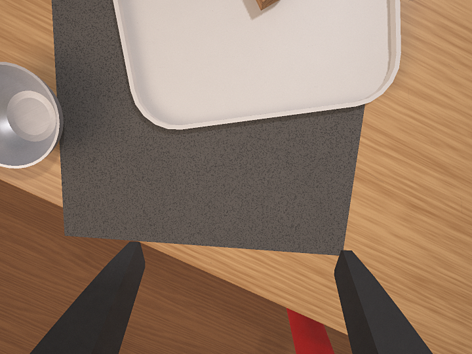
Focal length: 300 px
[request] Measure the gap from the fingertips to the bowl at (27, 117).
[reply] 0.399 m
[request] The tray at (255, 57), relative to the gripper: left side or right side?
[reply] right
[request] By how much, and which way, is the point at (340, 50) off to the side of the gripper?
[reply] right by 0.110 m
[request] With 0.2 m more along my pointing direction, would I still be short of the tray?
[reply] yep
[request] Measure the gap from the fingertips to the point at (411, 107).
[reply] 0.363 m
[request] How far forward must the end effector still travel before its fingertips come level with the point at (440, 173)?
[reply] 0.259 m
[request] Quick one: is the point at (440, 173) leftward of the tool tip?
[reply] nope
